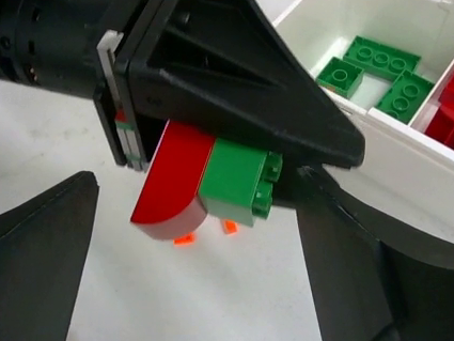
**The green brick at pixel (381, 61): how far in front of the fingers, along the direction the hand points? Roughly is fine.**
around 0.22 m

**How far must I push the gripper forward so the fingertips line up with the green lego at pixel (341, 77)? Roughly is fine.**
around 0.20 m

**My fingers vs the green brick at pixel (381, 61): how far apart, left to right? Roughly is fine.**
right by 0.17 m

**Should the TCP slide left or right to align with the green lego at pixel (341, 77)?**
right

